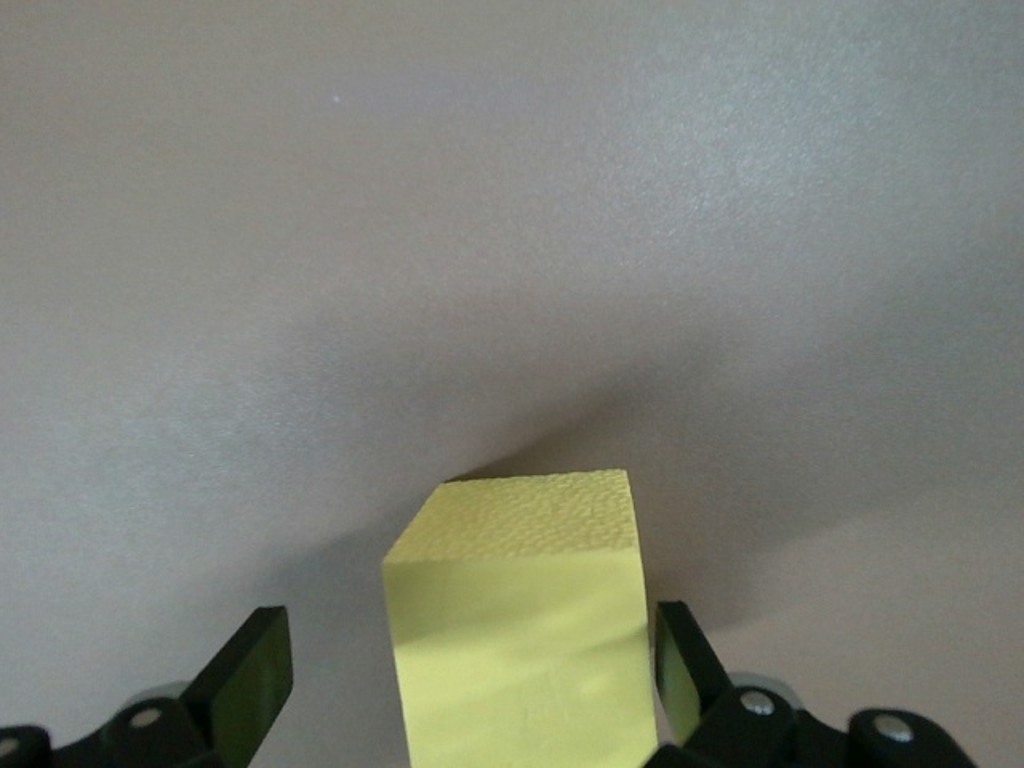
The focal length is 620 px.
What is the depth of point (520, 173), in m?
0.18
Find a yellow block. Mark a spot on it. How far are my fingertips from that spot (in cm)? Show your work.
Where the fingertips would meet: at (475, 611), depth ≈ 16.4 cm
Yellow block: at (517, 604), depth ≈ 13.8 cm
Ahead = object depth − fingertip depth = 13.8 − 16.4 = -2.6 cm
Right of the fingertips ≈ 1.1 cm
Down from the fingertips ≈ -1.1 cm
Total distance = √(ahead² + right² + down²) = √((-2.6)² + 1.1² + (-1.1)²) = 3.0 cm
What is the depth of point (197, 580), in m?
0.22
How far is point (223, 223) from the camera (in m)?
0.19
